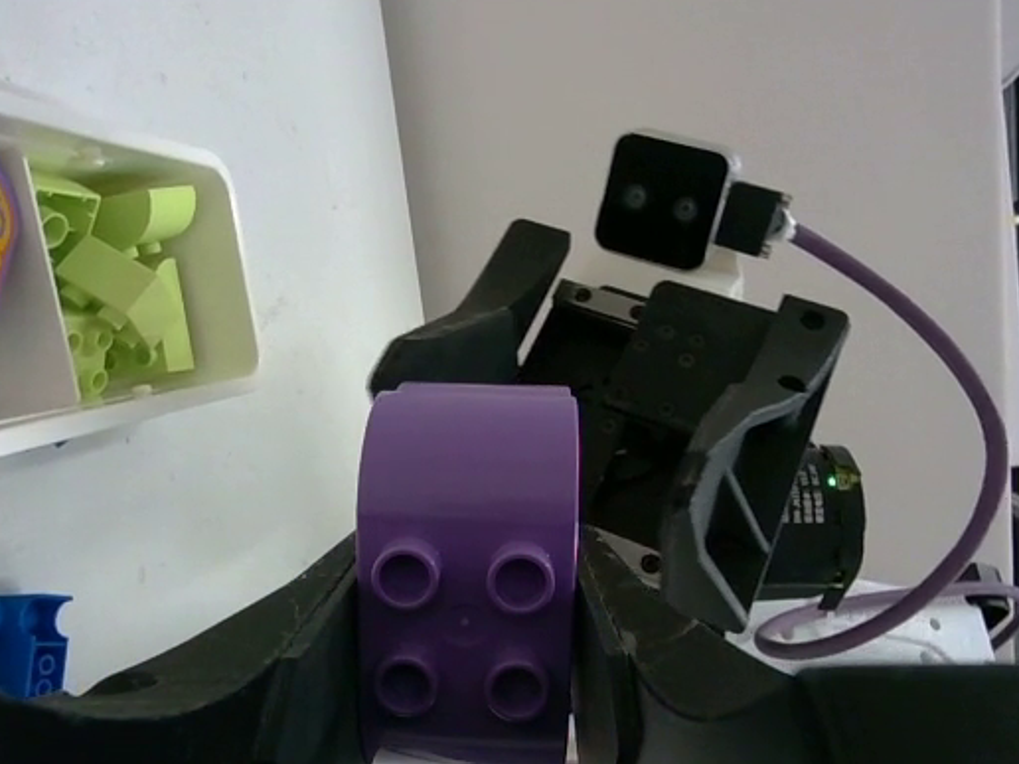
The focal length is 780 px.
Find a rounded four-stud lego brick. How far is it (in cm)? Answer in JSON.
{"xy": [470, 561], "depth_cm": 11.3}
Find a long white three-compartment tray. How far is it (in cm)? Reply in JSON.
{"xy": [235, 247], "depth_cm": 32.8}
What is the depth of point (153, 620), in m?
0.345
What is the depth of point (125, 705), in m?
0.063
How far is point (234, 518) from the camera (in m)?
0.413
